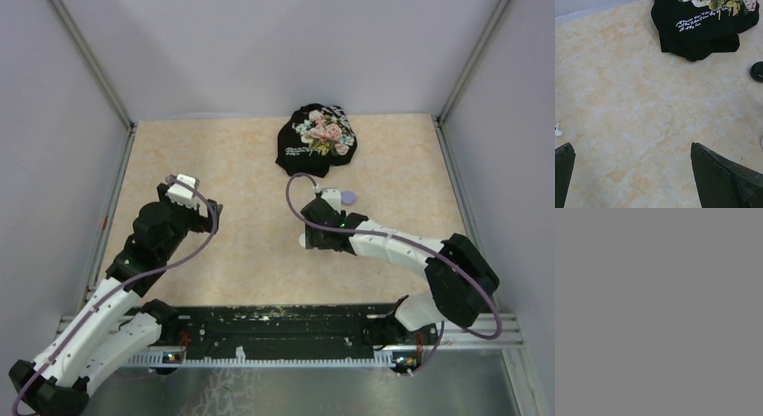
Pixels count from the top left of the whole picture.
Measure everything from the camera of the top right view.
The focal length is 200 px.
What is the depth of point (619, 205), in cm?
33.9
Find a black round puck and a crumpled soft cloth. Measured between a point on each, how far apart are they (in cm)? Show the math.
Black round puck: at (762, 71), depth ~ 41.7 cm
Crumpled soft cloth: at (705, 30), depth ~ 42.2 cm
Difference across the image ~ 14.8 cm
Depth difference = 42.2 - 41.7 = 0.5 cm
Total distance = sqrt(difference across the image**2 + depth difference**2) = sqrt(14.8**2 + 0.5**2) = 14.8 cm
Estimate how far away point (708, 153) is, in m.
0.119
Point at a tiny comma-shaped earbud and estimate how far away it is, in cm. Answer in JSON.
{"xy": [558, 130], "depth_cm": 40.0}
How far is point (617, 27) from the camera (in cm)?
53.3
